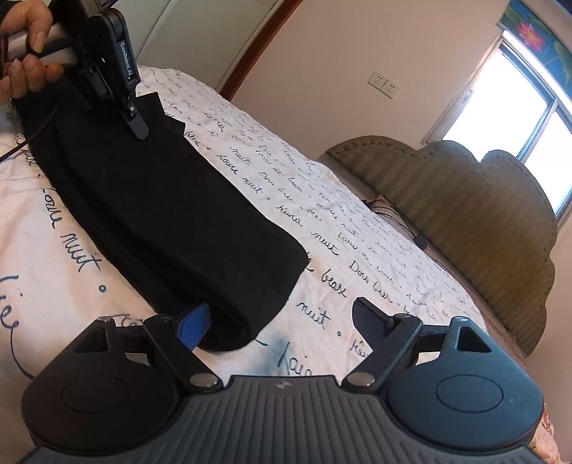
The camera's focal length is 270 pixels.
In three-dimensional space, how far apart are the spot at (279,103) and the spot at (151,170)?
About 1.472 m
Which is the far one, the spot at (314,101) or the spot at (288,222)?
The spot at (314,101)
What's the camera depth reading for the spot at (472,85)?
About 1.080 m
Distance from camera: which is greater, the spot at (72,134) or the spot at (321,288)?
The spot at (321,288)
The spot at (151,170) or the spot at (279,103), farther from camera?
The spot at (279,103)
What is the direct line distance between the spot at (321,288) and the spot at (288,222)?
About 0.106 m
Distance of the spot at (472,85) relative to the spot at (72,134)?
About 1.768 m
